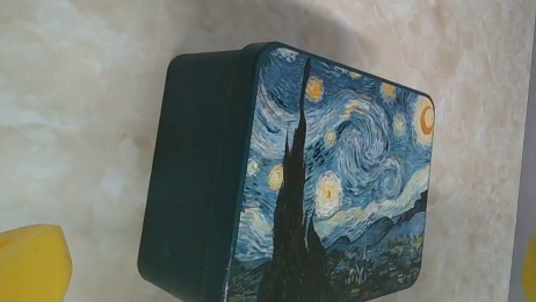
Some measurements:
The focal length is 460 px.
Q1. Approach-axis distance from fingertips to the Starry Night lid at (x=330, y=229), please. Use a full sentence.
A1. The along-axis distance from the fingertips to the Starry Night lid at (x=330, y=229) works out to 11.0 cm.

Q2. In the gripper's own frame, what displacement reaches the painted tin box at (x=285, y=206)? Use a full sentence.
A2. Move 0.5 cm to the left, 7.1 cm down and 9.6 cm forward.

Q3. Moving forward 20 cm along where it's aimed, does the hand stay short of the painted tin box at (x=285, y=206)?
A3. no

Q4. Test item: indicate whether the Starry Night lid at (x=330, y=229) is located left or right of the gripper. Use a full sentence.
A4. The lateral correction needed for the Starry Night lid at (x=330, y=229) is to the right.

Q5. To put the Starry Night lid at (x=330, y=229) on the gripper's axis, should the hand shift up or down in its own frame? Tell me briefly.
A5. It's down.

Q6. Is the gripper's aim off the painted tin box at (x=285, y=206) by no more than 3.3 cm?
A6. no

